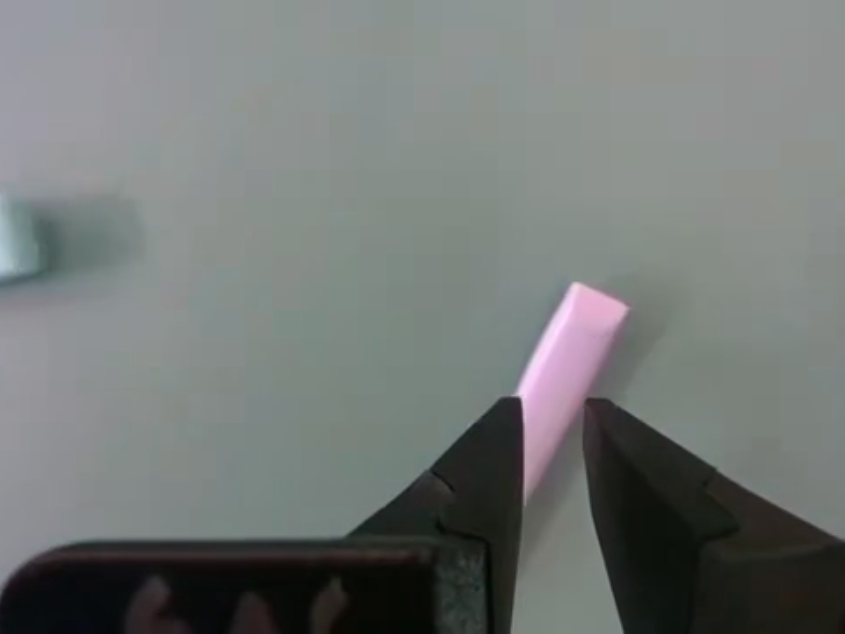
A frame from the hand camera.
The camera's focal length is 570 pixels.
how far do my fingers have to go to hit the slim pale pink strip at (x=578, y=335), each way
In cm, please.
Answer: 0.8 centimetres right; 0.5 centimetres up; 3.3 centimetres forward
